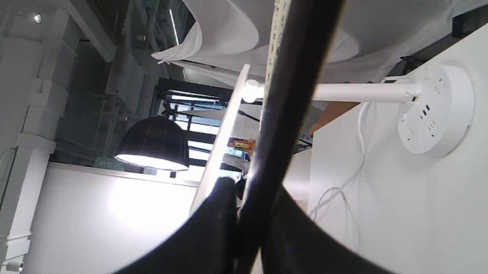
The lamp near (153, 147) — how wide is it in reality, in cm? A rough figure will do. ~67 centimeters
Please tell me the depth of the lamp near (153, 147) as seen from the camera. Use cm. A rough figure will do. ~351 centimeters
